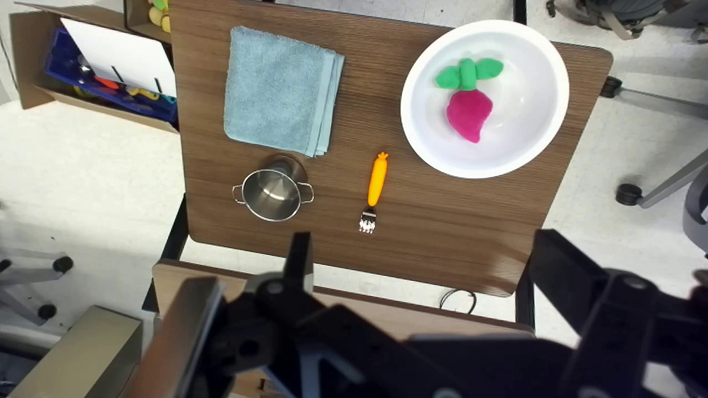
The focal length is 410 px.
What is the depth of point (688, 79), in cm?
115.1
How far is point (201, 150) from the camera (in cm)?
68.8
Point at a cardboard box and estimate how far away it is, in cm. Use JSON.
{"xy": [33, 25], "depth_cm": 107.6}
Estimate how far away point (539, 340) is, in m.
0.096
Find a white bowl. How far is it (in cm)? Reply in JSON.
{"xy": [527, 92], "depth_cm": 54.6}
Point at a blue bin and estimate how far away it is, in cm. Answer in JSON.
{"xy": [62, 65], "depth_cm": 116.2}
